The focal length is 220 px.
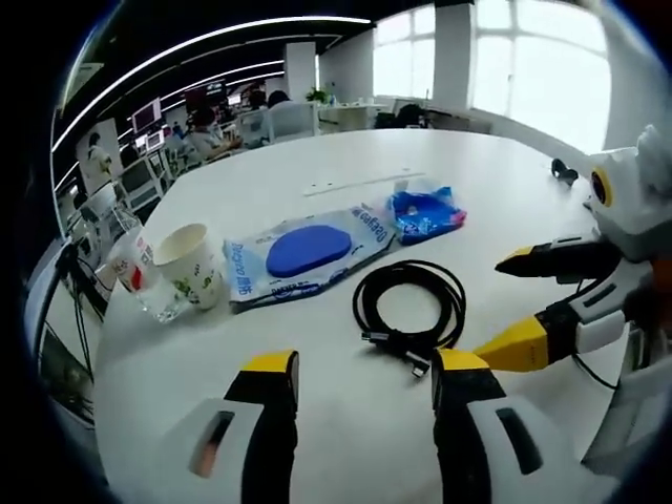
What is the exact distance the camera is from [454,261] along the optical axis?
0.882 ft

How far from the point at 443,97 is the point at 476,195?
2936mm

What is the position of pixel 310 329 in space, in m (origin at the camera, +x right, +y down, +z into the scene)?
(-0.046, 0.067, 0.203)

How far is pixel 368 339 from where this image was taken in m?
0.174

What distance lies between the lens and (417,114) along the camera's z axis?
6.940 feet

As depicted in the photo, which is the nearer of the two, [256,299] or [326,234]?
[256,299]

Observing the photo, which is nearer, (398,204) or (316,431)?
(316,431)

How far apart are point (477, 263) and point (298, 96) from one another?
18.905 ft

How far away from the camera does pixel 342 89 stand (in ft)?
14.100

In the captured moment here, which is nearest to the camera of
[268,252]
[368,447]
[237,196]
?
[368,447]

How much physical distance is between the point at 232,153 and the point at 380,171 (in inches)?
71.37

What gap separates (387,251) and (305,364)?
0.172 metres

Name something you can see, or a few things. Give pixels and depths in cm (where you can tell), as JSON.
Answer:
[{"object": "cup", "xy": [192, 265], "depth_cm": 17.4}, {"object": "cable", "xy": [408, 307]}, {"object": "table", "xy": [347, 421], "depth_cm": 13.9}, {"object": "bottle", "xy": [131, 268]}]

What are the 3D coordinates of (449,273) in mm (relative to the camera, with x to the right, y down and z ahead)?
(95, 15, 218)

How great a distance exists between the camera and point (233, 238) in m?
0.314

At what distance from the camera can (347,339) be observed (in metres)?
0.195

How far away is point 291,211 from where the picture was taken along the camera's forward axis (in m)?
0.365

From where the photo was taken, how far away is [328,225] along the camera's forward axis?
1.011 feet
